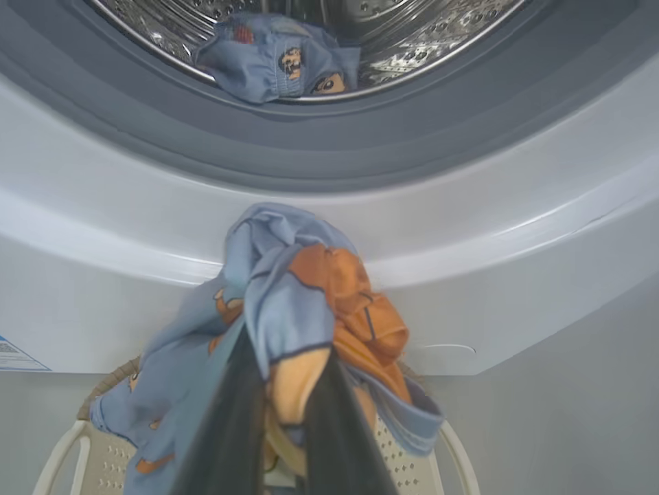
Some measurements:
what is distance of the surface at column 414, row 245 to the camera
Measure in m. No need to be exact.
The surface at column 414, row 245 sits about 0.23 meters away.
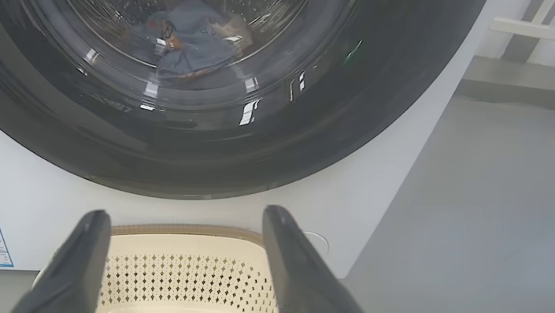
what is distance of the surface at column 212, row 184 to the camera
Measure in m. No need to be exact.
The surface at column 212, row 184 sits about 0.41 meters away.
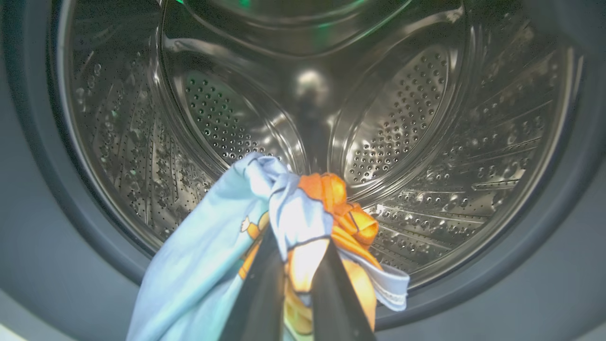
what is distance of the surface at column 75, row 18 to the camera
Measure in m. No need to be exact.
The surface at column 75, row 18 sits about 0.19 meters away.
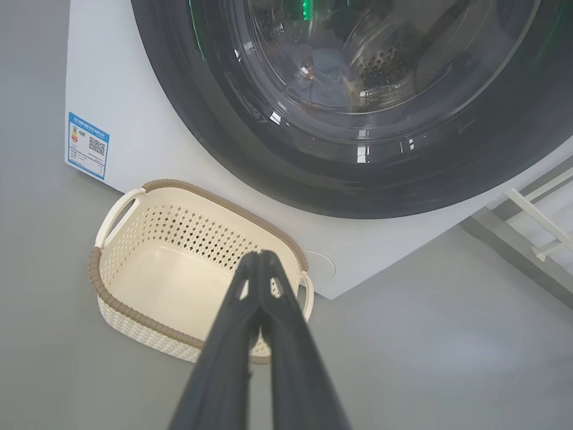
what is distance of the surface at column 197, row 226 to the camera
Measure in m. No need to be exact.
The surface at column 197, row 226 sits about 0.51 meters away.
